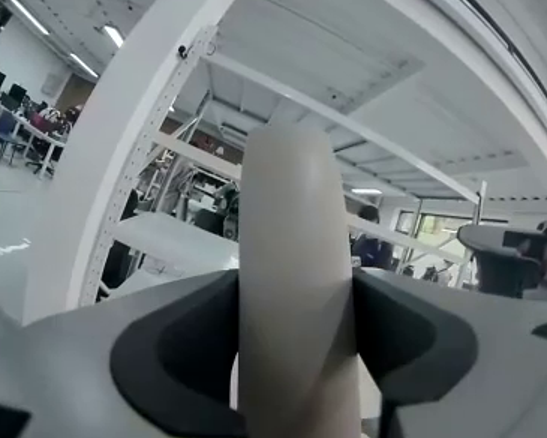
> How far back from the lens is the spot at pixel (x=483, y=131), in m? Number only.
1.81
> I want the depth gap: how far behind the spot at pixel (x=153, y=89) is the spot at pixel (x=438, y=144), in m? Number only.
1.81
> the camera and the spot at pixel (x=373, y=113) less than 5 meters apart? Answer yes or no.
Yes.
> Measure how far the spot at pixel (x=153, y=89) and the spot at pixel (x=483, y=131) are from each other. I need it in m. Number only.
3.08
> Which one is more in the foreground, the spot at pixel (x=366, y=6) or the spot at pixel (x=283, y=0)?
spot at pixel (x=366, y=6)
